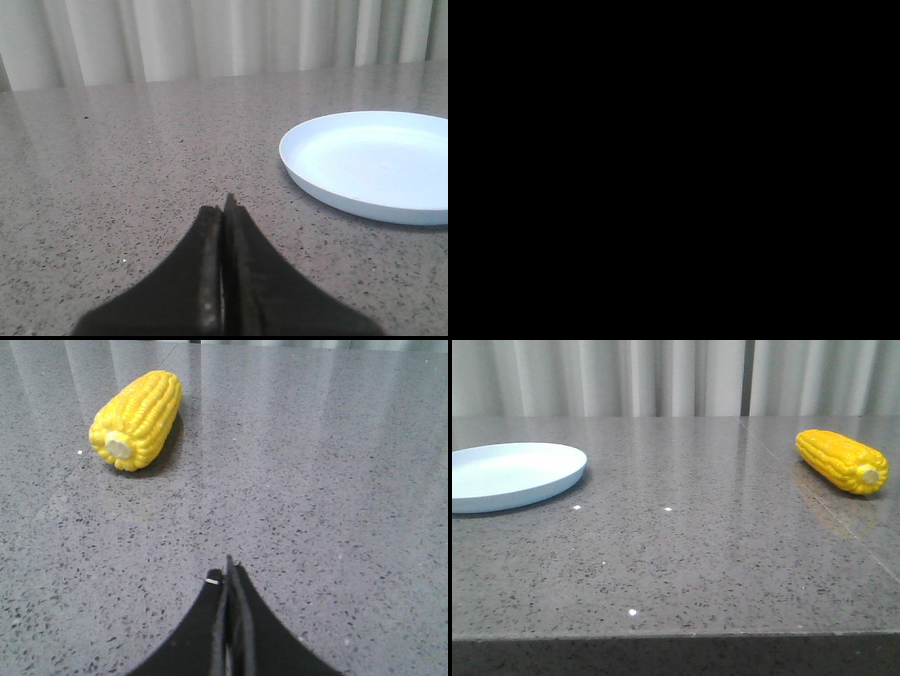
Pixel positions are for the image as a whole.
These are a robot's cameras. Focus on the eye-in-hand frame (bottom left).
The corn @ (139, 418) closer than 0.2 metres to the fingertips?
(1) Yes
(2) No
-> 1
